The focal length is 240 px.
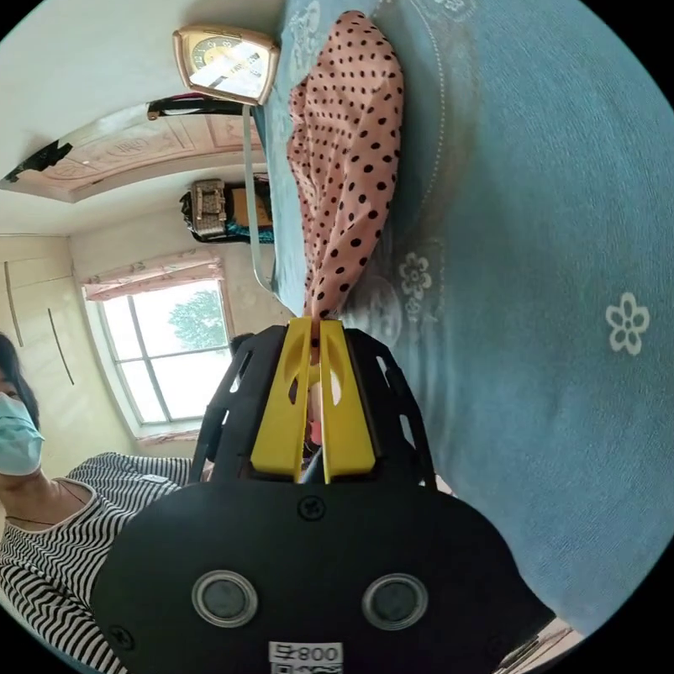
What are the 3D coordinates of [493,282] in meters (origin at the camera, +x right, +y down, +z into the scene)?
(0.103, -0.034, 0.133)

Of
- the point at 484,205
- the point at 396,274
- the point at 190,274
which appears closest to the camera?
the point at 484,205

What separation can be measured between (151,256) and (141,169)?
4.888 ft

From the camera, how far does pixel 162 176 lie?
1.442 m

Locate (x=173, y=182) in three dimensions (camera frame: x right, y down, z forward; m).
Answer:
(-1.576, -1.513, 1.649)

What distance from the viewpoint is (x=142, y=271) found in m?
2.436

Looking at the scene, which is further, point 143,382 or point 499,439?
point 143,382

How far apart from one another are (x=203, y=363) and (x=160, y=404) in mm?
1348

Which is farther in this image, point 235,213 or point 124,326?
point 124,326

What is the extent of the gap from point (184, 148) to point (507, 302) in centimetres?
224.2

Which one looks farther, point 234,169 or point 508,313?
point 234,169

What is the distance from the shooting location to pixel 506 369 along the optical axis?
0.430 feet

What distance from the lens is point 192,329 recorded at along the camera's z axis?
10.786 feet

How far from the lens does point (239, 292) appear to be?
311.8 cm

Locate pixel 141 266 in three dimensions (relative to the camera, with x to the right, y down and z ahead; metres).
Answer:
(-2.647, -0.942, 2.426)

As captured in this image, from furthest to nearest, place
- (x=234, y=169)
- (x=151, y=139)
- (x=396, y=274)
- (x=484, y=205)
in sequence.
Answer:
1. (x=234, y=169)
2. (x=151, y=139)
3. (x=396, y=274)
4. (x=484, y=205)

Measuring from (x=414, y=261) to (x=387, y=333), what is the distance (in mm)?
95

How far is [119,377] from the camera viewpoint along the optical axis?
3.079m

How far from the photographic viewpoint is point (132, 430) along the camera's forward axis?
3.183 metres

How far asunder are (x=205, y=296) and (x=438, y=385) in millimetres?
3638

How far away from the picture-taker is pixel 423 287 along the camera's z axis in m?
0.202

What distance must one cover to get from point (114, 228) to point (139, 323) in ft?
5.072

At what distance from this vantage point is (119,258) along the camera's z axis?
228.7 centimetres
